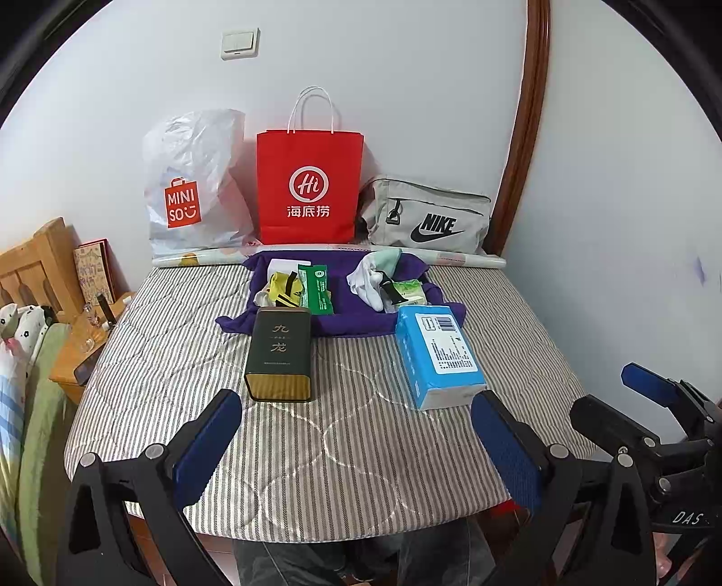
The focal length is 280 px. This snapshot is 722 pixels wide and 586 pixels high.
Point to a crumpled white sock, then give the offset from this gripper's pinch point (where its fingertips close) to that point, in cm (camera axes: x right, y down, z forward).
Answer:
(368, 284), offset (2.1, -8.4, 34.8)

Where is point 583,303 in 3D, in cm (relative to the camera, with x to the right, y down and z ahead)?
(57.6, -2.4, 52.7)

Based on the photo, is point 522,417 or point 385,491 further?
point 522,417

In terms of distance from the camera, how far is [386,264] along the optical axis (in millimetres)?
542

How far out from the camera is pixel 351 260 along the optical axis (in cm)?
58.3

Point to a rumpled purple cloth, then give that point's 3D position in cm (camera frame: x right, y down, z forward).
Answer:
(357, 322), at (0.1, 1.5, 43.0)

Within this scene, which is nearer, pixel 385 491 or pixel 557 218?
pixel 385 491

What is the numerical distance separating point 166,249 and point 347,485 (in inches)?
23.56

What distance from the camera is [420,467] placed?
293 millimetres

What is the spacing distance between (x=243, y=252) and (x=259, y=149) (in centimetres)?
22.6

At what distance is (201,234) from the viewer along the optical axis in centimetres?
51.0

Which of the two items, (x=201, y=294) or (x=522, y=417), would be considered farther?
(x=201, y=294)

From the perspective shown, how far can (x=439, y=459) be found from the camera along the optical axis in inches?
11.94

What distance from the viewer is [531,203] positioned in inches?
26.31

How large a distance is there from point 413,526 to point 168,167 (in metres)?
0.724

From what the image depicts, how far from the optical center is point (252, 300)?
42.9cm

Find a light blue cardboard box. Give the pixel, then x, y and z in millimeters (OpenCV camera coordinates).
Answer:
[436, 354], at (106, 55, 355)

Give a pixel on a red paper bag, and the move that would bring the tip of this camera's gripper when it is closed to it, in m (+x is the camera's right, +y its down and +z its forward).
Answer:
[309, 189], offset (-0.102, -0.305, 0.430)

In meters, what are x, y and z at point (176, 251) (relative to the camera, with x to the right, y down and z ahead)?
(-0.408, -0.140, 0.521)

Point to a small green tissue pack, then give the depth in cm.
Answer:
[409, 291], 49.9 cm

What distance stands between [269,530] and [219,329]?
321 mm

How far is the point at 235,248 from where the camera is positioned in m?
0.552

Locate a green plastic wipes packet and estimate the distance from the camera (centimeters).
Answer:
[318, 291], 46.4 centimeters
